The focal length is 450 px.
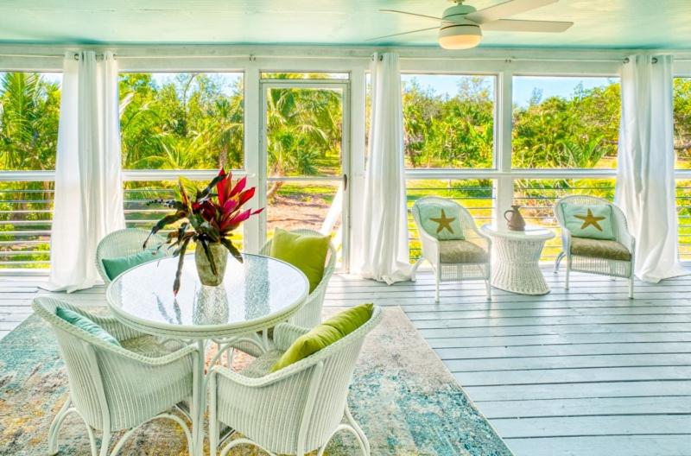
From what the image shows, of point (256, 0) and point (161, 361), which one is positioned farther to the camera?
point (256, 0)

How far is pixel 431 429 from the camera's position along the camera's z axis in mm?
2094

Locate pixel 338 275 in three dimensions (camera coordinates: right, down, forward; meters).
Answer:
(-0.08, 0.50, 4.80)

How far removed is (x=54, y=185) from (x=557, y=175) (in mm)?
5185

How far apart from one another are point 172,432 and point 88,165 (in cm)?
315

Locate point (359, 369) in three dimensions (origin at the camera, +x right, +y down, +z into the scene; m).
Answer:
(0.08, 0.84, 2.67)

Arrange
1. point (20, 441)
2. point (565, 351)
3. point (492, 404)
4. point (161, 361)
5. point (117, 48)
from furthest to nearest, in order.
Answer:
point (117, 48), point (565, 351), point (492, 404), point (20, 441), point (161, 361)

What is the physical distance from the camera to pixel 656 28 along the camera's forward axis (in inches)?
151

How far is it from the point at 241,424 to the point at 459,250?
9.16 ft

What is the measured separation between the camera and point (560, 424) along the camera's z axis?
216 centimetres

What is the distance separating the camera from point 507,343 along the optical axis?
3.08 metres

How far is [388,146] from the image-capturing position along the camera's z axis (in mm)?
4488

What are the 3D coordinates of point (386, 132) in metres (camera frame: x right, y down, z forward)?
(0.41, -0.95, 4.47)

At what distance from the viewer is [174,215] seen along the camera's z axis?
190 cm

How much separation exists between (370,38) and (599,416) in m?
3.43

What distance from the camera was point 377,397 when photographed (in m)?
2.37

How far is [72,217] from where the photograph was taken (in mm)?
4305

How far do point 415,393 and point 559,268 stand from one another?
3.29m

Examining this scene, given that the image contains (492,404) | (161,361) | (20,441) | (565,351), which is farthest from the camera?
(565,351)

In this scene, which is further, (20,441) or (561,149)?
(561,149)

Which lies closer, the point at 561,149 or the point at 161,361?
the point at 161,361

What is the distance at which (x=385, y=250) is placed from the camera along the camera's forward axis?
4574 millimetres

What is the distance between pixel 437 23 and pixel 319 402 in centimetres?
326
